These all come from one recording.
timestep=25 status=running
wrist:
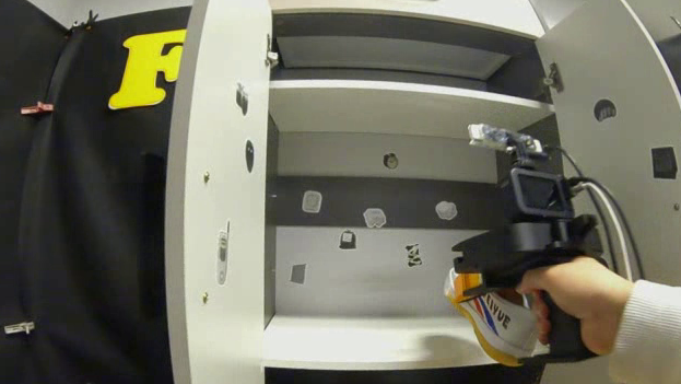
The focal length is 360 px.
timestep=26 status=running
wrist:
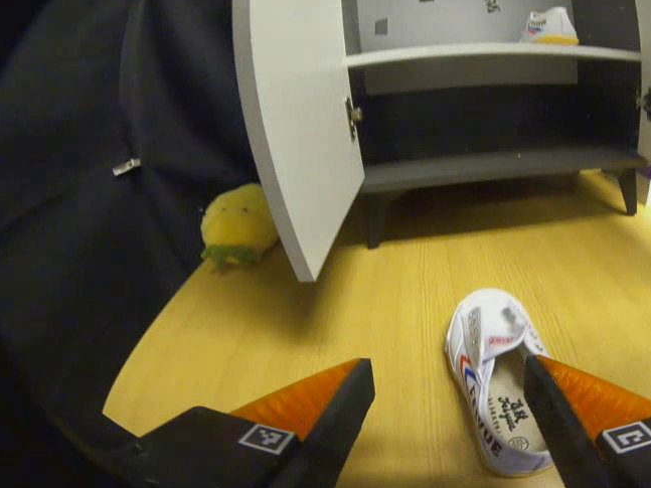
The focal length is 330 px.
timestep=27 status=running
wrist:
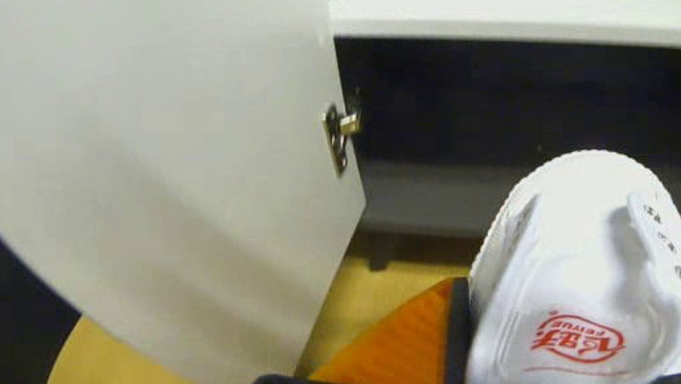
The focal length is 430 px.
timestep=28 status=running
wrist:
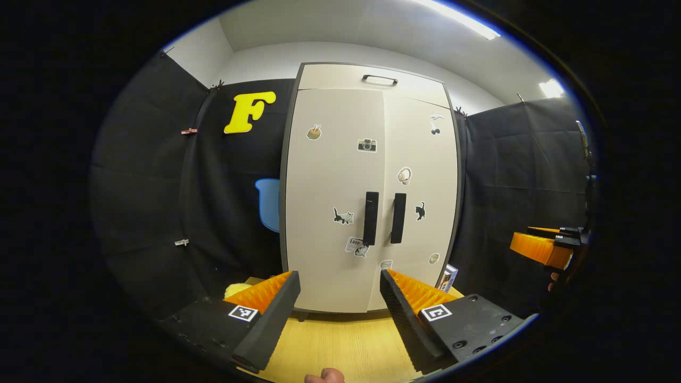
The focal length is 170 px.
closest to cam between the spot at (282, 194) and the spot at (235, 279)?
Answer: spot at (282, 194)
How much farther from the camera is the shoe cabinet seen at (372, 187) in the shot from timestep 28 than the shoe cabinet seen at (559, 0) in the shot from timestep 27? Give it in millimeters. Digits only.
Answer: 163
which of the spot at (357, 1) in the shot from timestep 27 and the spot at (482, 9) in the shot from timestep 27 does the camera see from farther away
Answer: spot at (357, 1) in the shot from timestep 27
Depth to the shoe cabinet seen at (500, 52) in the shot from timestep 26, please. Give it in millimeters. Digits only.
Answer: 306
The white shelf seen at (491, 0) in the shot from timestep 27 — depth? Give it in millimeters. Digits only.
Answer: 267
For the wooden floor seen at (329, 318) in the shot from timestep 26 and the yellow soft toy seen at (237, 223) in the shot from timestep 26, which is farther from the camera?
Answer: yellow soft toy
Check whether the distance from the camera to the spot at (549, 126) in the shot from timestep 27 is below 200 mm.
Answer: nope
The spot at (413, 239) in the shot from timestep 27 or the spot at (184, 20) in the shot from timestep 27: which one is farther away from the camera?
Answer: spot at (413, 239) in the shot from timestep 27
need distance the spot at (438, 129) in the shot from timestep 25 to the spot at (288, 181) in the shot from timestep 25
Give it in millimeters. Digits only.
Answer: 341
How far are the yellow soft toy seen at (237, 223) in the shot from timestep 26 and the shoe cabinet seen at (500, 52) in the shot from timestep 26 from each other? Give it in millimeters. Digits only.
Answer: 514
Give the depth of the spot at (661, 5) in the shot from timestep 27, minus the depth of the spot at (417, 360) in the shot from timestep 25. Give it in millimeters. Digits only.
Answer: -211
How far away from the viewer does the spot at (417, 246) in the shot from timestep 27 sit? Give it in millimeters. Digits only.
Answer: 519
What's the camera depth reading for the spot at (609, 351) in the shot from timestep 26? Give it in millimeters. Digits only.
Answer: 215
